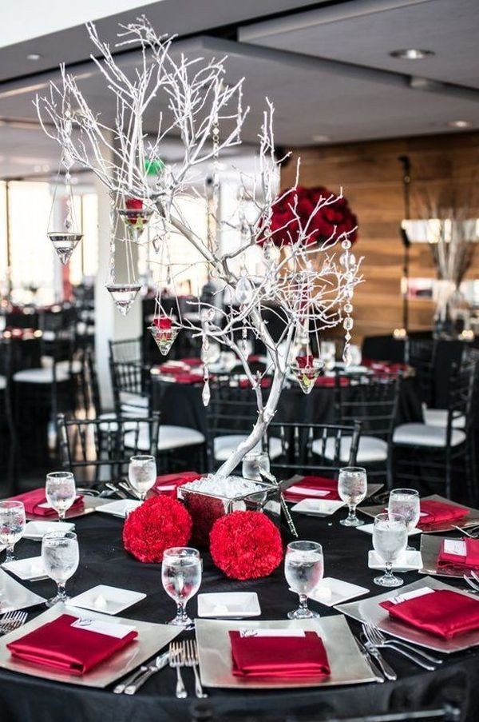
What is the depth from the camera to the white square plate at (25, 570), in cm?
246.1
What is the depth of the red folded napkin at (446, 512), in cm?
293.6
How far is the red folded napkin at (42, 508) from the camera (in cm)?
303.4
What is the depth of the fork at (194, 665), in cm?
193.8
